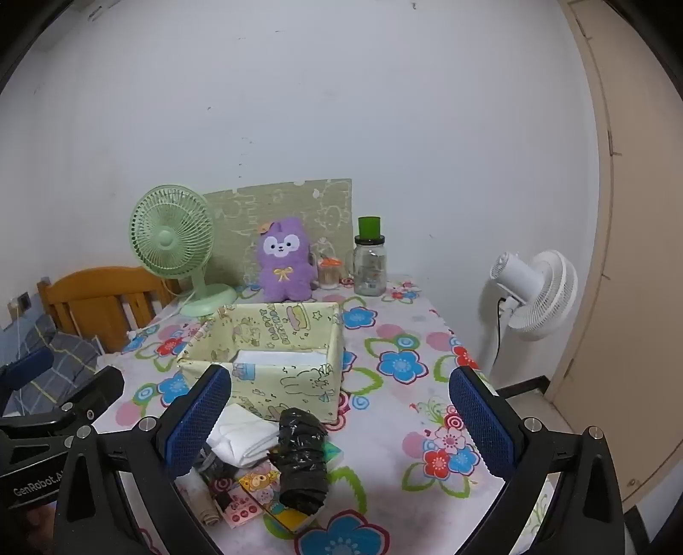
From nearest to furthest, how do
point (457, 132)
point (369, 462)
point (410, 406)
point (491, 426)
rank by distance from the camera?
point (491, 426)
point (369, 462)
point (410, 406)
point (457, 132)

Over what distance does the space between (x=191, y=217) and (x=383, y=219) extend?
19.07 inches

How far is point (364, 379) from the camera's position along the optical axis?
1.214 feet

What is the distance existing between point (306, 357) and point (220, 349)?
137 mm

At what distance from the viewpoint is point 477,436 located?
75 millimetres

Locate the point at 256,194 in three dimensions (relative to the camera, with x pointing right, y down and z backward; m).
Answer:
(-0.222, -0.264, -0.647)

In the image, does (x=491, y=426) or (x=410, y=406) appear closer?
(x=491, y=426)

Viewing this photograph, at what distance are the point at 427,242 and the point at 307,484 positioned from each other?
69.1 centimetres

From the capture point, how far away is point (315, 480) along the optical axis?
18.3 cm

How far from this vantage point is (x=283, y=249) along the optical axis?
0.615 meters

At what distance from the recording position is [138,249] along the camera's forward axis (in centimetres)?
46.1

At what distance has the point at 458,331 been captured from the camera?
0.856 meters

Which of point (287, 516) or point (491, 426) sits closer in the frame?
point (491, 426)

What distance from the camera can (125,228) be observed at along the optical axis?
633 millimetres

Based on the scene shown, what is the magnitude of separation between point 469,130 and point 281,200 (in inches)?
22.98

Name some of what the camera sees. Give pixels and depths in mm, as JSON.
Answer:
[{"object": "small cartoon carton", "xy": [264, 486], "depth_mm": 188}, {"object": "white floor fan", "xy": [533, 294], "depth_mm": 591}, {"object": "pale yellow cartoon-print box", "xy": [294, 384], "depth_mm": 263}, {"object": "green desk fan", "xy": [173, 239], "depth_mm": 459}, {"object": "purple plush", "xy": [284, 260], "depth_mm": 607}]

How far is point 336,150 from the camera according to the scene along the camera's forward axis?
614 mm

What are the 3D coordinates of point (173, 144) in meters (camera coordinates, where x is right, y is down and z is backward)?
(-0.480, -0.427, -0.556)
